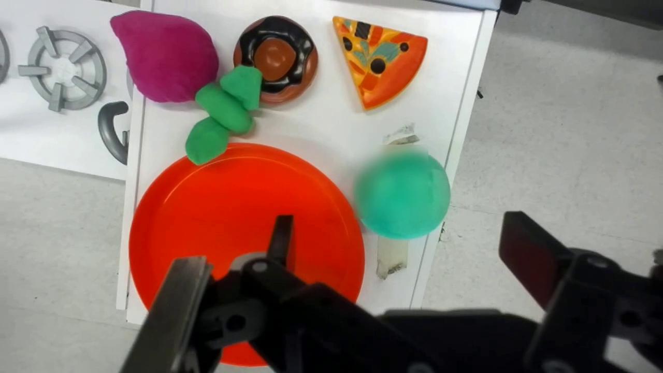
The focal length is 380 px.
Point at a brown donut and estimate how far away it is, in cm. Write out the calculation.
Location: (275, 48)
Opposite edges: (252, 24), (302, 92)
Span in the image = √((302 - 252)² + (92 - 24)²) = 84 px
Actual span ≈ 5.7 cm
Distance from the camera = focal length · actual span / span in the image = 380 · 5.7 / 84 = 25.8 cm
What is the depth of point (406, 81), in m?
0.28
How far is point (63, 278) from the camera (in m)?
1.26
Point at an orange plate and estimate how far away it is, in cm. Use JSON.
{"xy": [210, 206], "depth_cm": 30.8}
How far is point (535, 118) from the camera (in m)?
1.10
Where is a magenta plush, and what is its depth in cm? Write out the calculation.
Location: (167, 42)
Opposite edges: (128, 68), (209, 36)
Span in the image = √((209 - 128)² + (68 - 36)²) = 87 px
Actual span ≈ 5.8 cm
Distance from the camera = focal length · actual span / span in the image = 380 · 5.8 / 87 = 25.3 cm
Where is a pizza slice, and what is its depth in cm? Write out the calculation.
Location: (383, 51)
Opposite edges: (362, 105), (381, 27)
Span in the image = √((381 - 362)² + (105 - 27)²) = 80 px
Actual span ≈ 5.5 cm
Distance from the camera = focal length · actual span / span in the image = 380 · 5.5 / 80 = 26.1 cm
